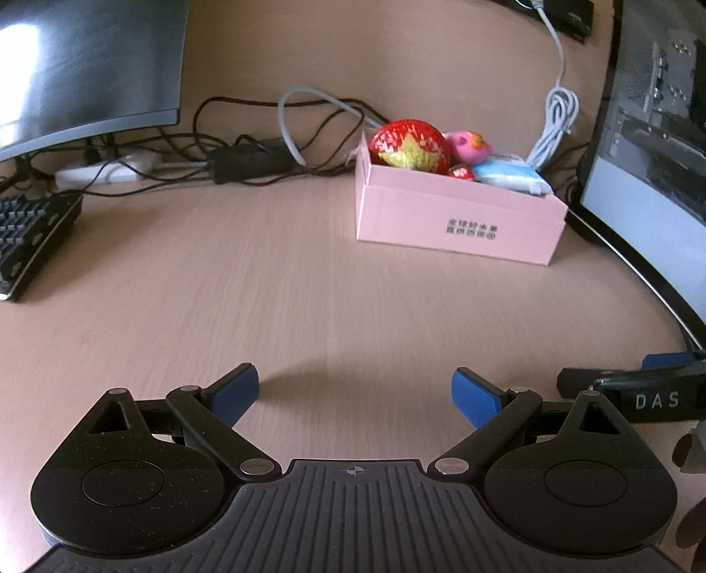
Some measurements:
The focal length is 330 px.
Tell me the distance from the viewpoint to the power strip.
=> 34.8 cm
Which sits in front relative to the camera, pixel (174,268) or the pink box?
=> pixel (174,268)
